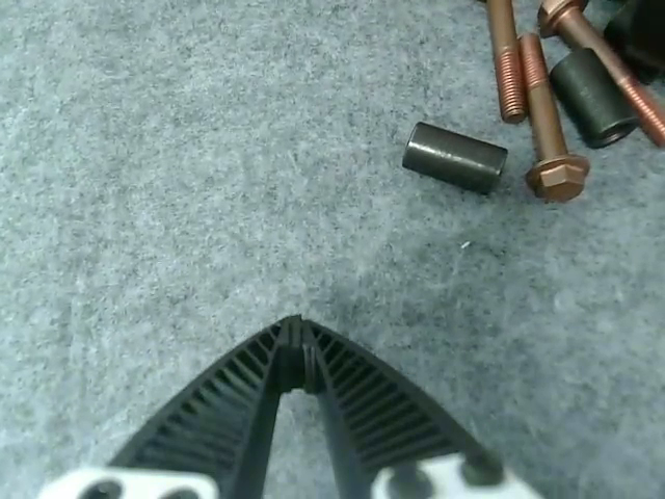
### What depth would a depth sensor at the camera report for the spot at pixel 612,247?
16.7 cm

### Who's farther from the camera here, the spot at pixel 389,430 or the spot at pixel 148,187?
the spot at pixel 148,187

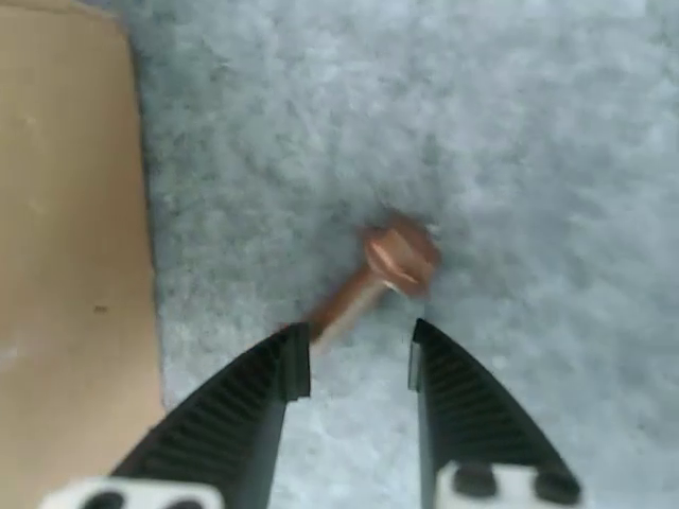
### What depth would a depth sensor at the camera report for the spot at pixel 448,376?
10.0 cm

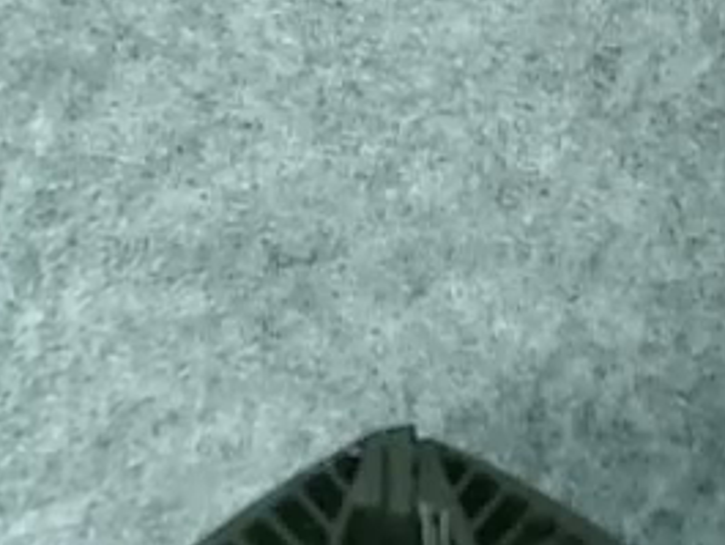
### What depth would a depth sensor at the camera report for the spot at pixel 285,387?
16.5 cm

